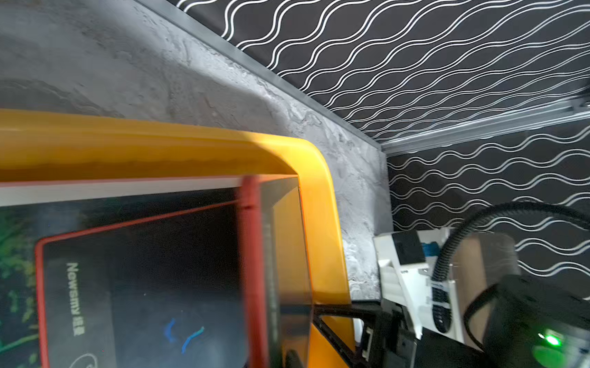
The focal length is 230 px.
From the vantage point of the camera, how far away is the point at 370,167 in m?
0.587

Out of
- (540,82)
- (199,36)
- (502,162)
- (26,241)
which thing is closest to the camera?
(26,241)

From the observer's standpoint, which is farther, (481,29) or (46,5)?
(481,29)

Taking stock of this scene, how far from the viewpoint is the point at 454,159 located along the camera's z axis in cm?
63.3

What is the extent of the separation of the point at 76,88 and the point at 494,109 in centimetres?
67.7

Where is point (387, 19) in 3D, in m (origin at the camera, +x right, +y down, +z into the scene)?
(0.107, -0.182, 0.275)

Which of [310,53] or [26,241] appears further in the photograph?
[310,53]

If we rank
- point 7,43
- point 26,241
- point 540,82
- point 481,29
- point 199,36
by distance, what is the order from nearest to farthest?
point 26,241 < point 7,43 < point 199,36 < point 481,29 < point 540,82

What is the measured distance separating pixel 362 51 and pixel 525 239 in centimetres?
55.4

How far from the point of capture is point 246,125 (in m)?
0.271

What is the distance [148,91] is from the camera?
179 mm

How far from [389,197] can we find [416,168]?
106 mm

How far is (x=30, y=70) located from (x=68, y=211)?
0.103m

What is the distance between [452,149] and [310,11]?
0.550 meters

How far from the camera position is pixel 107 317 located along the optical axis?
0.107m

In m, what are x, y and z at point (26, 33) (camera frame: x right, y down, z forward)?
(-0.160, -0.084, 0.122)

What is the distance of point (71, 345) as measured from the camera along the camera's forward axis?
0.313 ft

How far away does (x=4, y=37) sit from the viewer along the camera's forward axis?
115mm

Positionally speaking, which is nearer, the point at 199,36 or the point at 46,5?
the point at 46,5

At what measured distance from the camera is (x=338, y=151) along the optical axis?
46.5 cm

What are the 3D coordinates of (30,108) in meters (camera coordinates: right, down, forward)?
(-0.157, -0.042, 0.123)

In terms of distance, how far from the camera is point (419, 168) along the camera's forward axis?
0.677 m

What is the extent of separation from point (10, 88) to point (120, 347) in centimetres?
14.9
